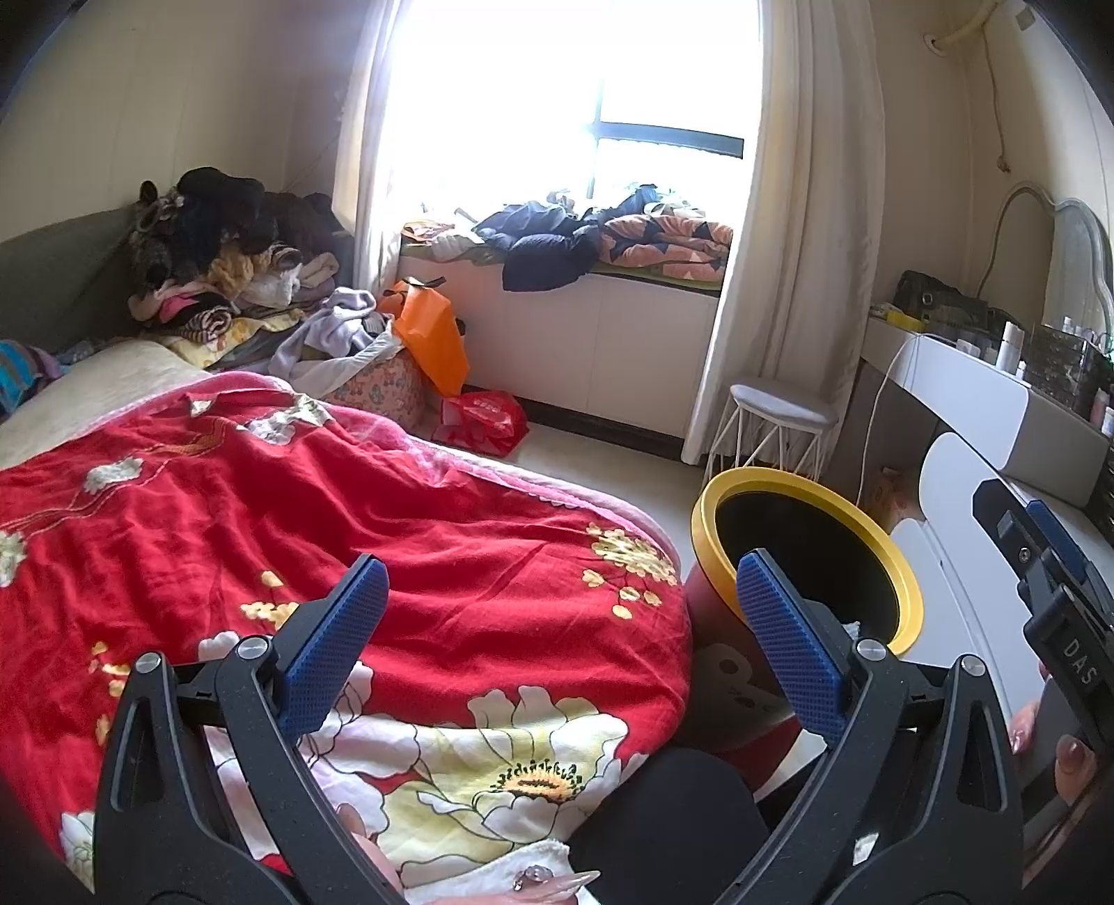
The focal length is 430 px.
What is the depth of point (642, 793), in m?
0.17
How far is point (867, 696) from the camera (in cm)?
5.0
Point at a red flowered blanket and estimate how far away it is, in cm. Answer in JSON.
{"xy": [520, 674], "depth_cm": 23.3}
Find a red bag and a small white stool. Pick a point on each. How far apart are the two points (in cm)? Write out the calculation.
Red bag: at (481, 422), depth ≈ 152.7 cm
Small white stool: at (779, 404), depth ≈ 104.3 cm
Offset in the image plane ≈ 87.1 cm
Depth offset = 152.7 - 104.3 = 48.4 cm
Distance = √(offset in the image plane² + depth offset²) = √(87.1² + 48.4²) = 99.6 cm
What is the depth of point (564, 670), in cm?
24.5
